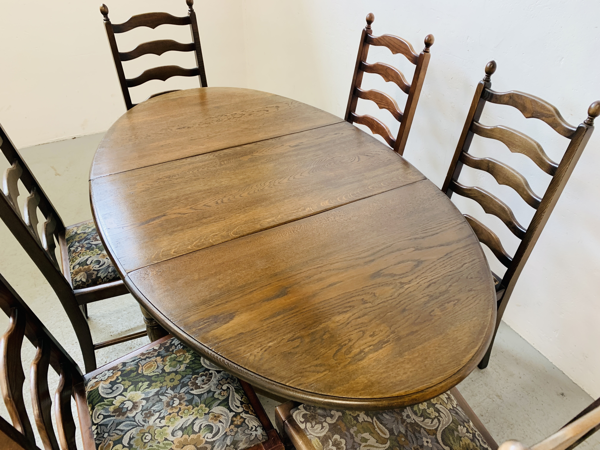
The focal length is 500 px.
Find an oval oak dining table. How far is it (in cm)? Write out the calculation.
Location: (291, 249)
Edge pixels: (102, 141), (480, 354)
Apparent size = sqrt((480 - 102)^2 + (354 - 141)^2) = 434 px
True size ≈ 126.1 cm
Depth = focal length * true size / apparent size = 500 * 126.1 / 434 = 145.3 cm
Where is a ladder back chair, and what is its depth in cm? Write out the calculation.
Location: (392, 77)
Edge pixels: (374, 15), (388, 144)
Apparent size = sqrt((388 - 374)^2 + (144 - 15)^2) = 130 px
True size ≈ 53.4 cm
Depth = focal length * true size / apparent size = 500 * 53.4 / 130 = 205.4 cm
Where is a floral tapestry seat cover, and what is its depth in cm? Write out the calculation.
Location: (88, 257)
Edge pixels: (77, 224), (97, 284)
Apparent size = sqrt((97 - 77)^2 + (284 - 224)^2) = 63 px
True size ≈ 23.4 cm
Depth = focal length * true size / apparent size = 500 * 23.4 / 63 = 185.7 cm
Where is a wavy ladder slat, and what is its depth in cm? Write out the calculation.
Location: (531, 109)
Edge pixels: (486, 89), (576, 128)
Apparent size = sqrt((576 - 486)^2 + (128 - 89)^2) = 98 px
True size ≈ 30.9 cm
Depth = focal length * true size / apparent size = 500 * 30.9 / 98 = 157.7 cm
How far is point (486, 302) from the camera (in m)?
1.33
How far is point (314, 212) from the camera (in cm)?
158.1
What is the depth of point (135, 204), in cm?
158.2
